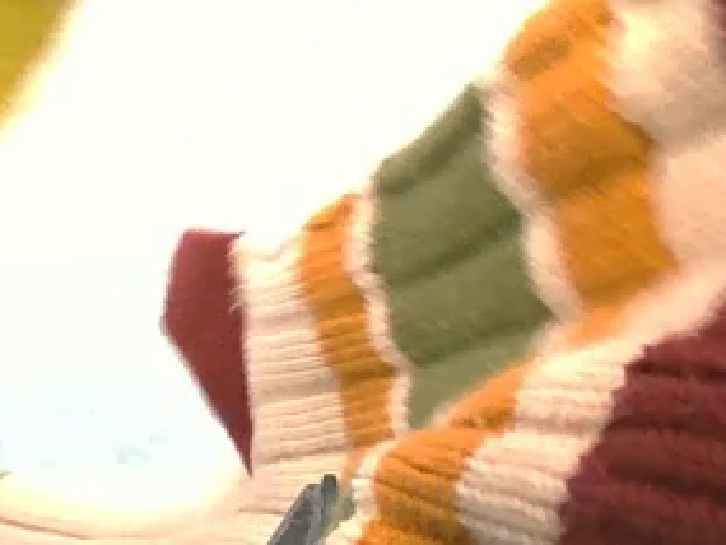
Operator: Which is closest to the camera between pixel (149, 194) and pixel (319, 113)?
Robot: Pixel (149, 194)
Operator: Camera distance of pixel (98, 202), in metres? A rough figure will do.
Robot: 0.44 m
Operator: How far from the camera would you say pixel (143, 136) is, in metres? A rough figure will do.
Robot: 0.47 m
